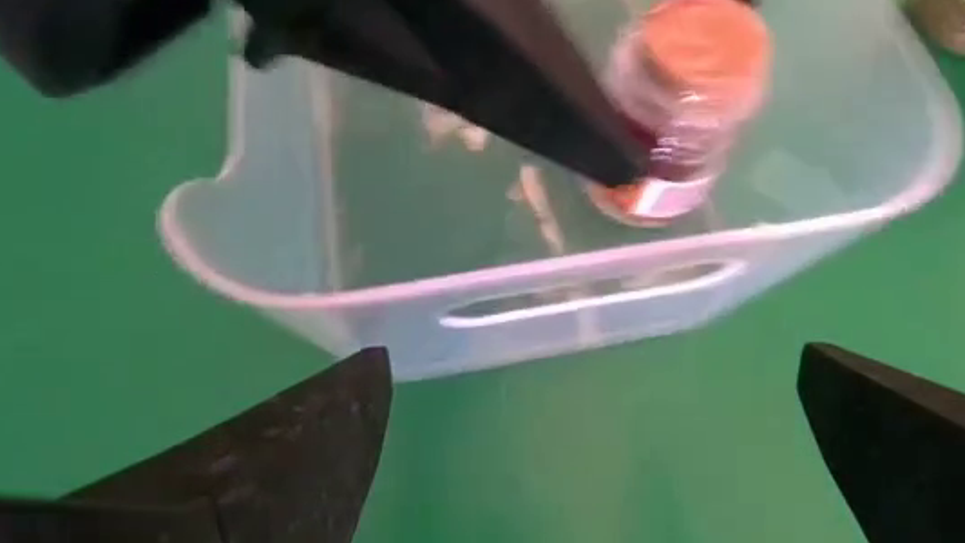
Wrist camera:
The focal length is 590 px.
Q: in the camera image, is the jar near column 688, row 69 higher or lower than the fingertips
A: higher
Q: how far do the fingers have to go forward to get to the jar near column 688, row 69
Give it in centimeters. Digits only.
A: 5.0
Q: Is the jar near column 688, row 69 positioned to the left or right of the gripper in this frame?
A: right
